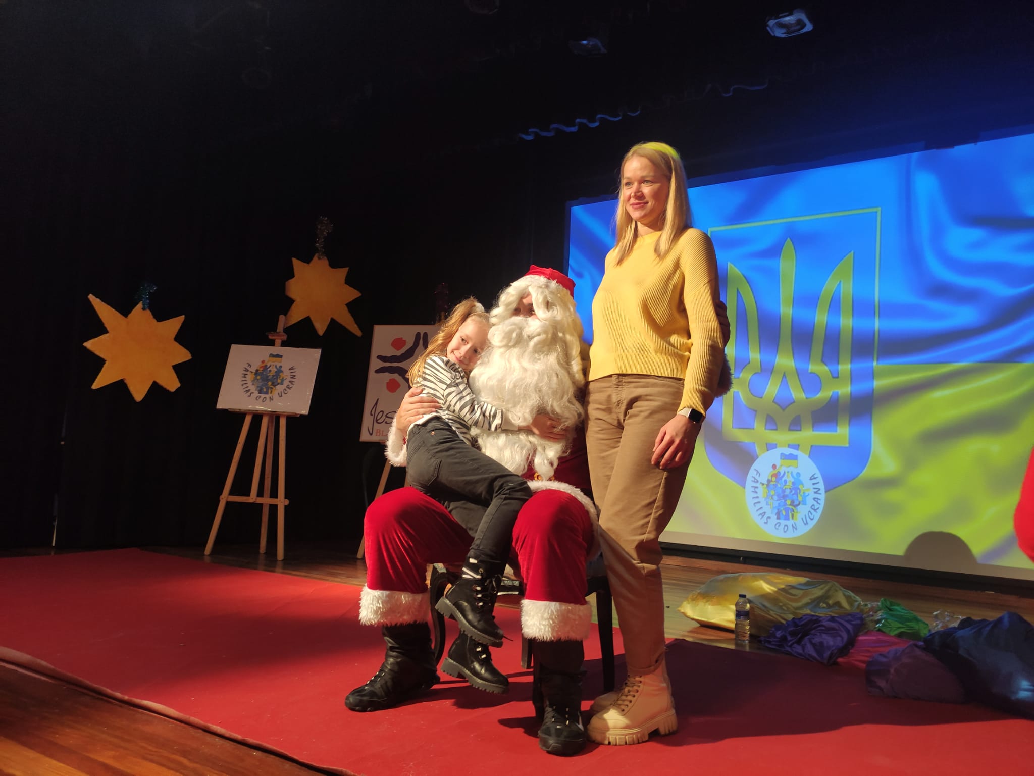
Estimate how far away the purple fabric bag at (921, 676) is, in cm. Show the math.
Edges: (865, 677), (962, 686)
Physical span ≈ 27.9 cm
Span in the image = sqrt((962 - 865)^2 + (686 - 677)^2) = 97 px
Focal length ≈ 760 px
Depth = focal length * physical span / span in the image = 760 * 27.9 / 97 = 218.6 cm
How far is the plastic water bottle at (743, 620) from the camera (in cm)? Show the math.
Edges: (742, 593), (741, 641)
Physical span ≈ 18.2 cm
Span in the image = sqrt((742 - 741)^2 + (641 - 593)^2) = 48 px
Depth = focal length * physical span / span in the image = 760 * 18.2 / 48 = 288.2 cm
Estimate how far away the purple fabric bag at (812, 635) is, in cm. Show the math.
Edges: (761, 638), (859, 634)
Physical span ≈ 34.7 cm
Span in the image = sqrt((859 - 761)^2 + (638 - 634)^2) = 98 px
Depth = focal length * physical span / span in the image = 760 * 34.7 / 98 = 269.1 cm
